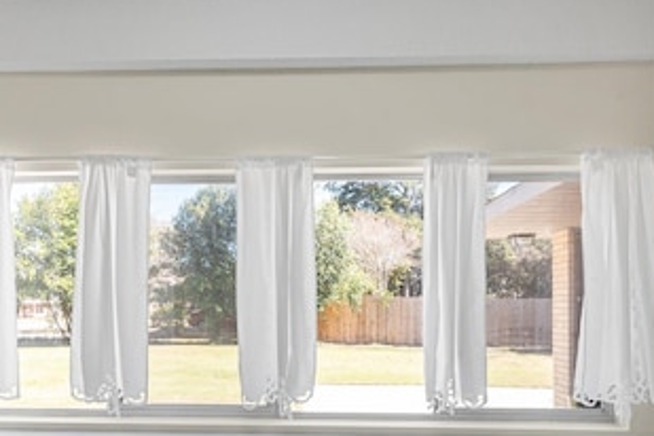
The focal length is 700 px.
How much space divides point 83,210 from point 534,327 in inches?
63.6

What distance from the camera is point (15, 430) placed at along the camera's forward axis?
235cm

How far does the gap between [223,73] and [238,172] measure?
35 cm

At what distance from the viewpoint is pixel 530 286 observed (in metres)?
2.52

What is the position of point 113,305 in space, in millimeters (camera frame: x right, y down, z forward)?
(-721, 297, 2311)

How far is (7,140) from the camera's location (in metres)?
2.46

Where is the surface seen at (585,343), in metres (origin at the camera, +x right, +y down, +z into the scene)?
(0.84, 0.42, 2.32)

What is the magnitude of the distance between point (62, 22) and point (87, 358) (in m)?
1.12

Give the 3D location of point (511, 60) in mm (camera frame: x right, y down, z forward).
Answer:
(599, -506, 2432)

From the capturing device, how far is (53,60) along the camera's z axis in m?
2.38

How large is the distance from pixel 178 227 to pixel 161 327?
0.37 metres

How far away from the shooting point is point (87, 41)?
238 centimetres

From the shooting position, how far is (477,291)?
2332mm

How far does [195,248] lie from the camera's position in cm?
253

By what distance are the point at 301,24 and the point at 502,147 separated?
2.57 feet

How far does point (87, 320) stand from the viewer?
2.30 metres

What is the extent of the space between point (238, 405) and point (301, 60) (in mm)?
1212

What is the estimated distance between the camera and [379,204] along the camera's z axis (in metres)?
2.56
